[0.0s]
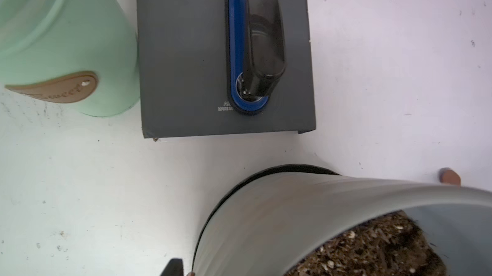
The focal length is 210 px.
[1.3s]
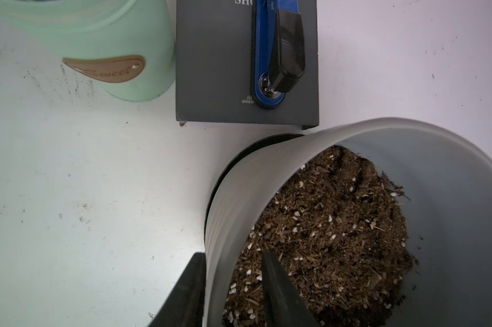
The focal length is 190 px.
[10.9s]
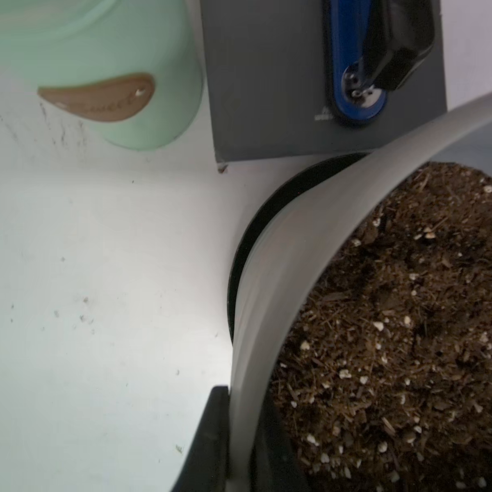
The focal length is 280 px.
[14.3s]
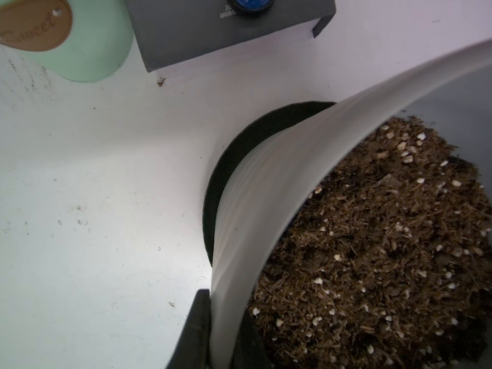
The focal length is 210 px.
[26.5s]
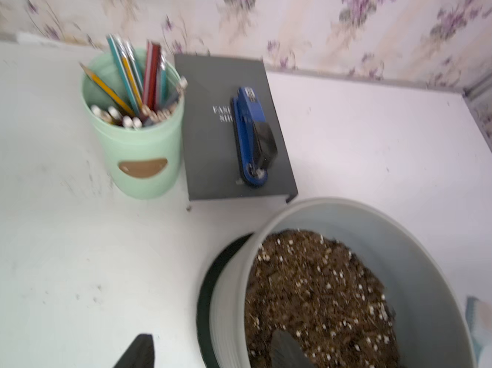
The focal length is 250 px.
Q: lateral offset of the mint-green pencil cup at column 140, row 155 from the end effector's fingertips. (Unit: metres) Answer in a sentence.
Taken left-right from the claw, the mint-green pencil cup at column 140, row 155 is located 0.082 metres left.
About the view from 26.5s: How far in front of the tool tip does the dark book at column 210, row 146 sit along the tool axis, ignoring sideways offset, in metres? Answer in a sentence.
Along the gripper's pointing direction, the dark book at column 210, row 146 lies ahead of the fingertips by 0.318 metres.
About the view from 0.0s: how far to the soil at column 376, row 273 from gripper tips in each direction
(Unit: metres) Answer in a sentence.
Relative to the gripper's fingertips, the soil at column 376, row 273 is positioned 0.107 metres right, 0.046 metres down and 0.029 metres forward.
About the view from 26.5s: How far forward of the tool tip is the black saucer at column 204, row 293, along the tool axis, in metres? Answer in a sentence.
The approach depth from the fingertips to the black saucer at column 204, row 293 is about 0.191 metres.
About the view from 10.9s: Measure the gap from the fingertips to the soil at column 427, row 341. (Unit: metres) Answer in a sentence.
The soil at column 427, row 341 is located 0.099 metres from the end effector's fingertips.
